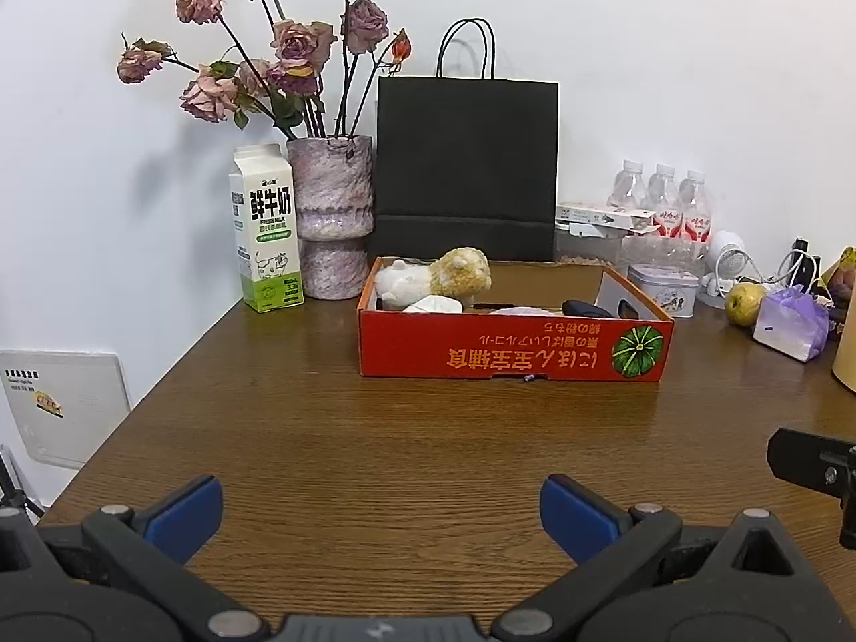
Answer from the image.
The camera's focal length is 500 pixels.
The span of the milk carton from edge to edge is 3.4 in.
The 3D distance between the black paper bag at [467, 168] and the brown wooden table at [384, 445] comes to 16.9 in.
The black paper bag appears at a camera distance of 25.5 in.
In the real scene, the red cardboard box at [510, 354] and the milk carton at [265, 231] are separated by 14.9 in, point to point.
